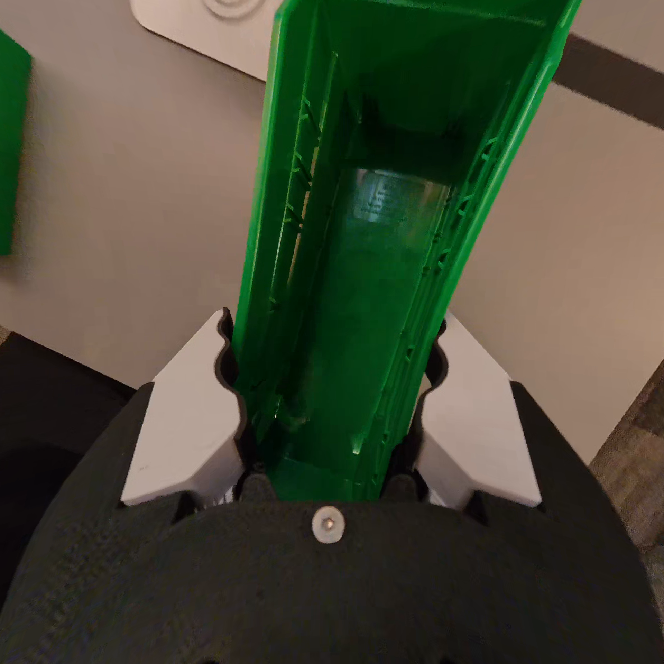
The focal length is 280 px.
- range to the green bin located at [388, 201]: 7 in.
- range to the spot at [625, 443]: 40 in.
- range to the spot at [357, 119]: 7 in.
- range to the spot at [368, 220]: 7 in.
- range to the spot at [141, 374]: 16 in.
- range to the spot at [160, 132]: 14 in.
